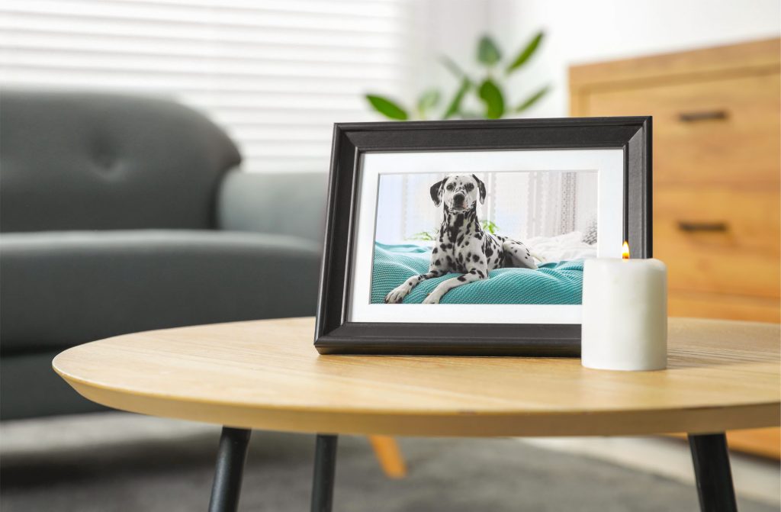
1. Find the depth of the white candle. [meters]
0.964 m
2. is the white candle thinner than 0.08 m across
Write 1 for yes and 0 for no.
1
3. What would the black picture frame at column 464, row 140 measure tip to tip (meters)?
0.299 m
4. how far is the framed photograph at column 477, row 232 from the black picture frame at column 464, row 140 in real life
[meters]
0.085 m
5. From end to end, how long is the framed photograph (meters)?
0.279 m
